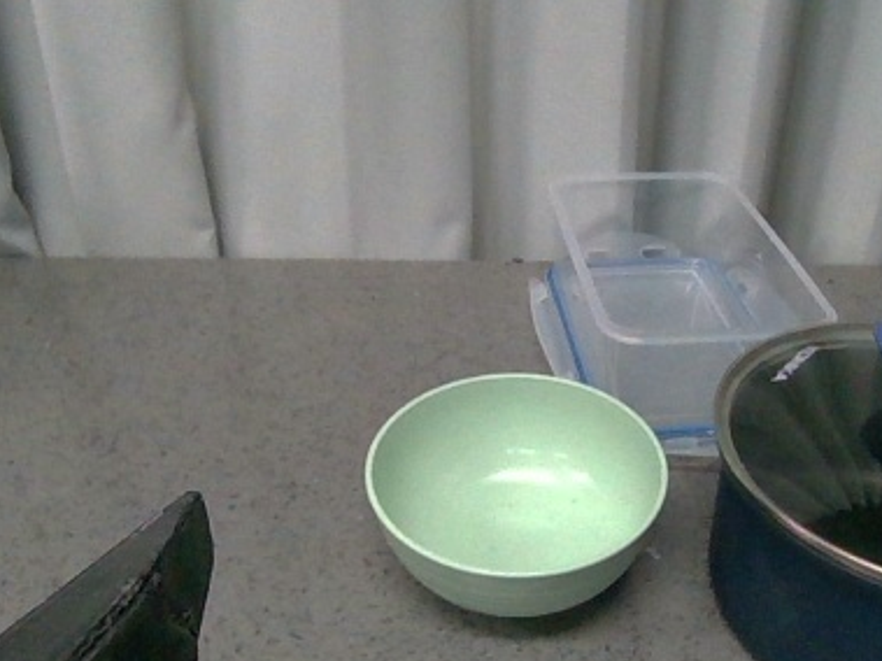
What distance is the green bowl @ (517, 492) from the robot's fingertips? I need it in mm. Tell me briefly.
Approximately 378 mm.
